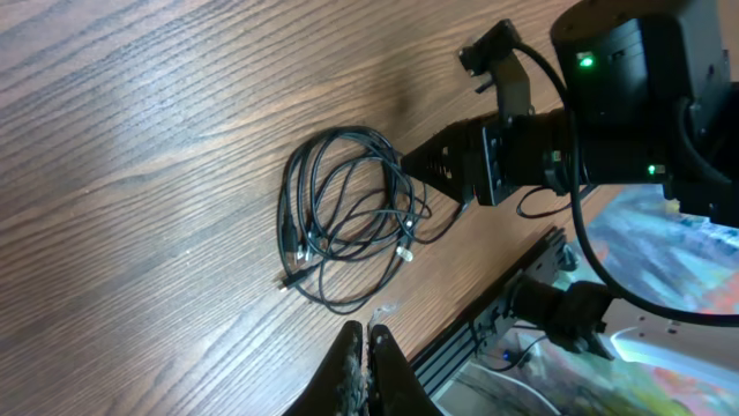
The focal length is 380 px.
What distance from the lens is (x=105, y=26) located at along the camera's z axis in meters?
0.27

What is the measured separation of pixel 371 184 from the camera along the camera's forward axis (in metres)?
0.42

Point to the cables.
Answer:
(345, 220)

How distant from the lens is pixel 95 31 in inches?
10.57

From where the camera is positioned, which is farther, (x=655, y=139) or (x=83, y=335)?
(x=83, y=335)

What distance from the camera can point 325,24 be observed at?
1.188 ft

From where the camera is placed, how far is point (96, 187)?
0.28 m

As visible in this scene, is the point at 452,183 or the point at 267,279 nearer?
the point at 452,183

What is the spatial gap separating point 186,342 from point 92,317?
0.254 feet

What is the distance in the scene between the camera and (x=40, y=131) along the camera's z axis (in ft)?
0.86

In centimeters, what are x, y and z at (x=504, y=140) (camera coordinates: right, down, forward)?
(10.3, -5.3, 29.1)

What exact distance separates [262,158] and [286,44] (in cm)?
10.8

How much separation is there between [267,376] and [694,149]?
1.305 feet

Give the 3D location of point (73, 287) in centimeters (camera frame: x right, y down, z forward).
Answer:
(-22.9, 6.0, 28.6)

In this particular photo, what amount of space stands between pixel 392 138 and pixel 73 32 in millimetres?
290

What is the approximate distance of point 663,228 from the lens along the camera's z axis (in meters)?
0.93

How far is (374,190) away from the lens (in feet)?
1.40

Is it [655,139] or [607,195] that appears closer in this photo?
[655,139]
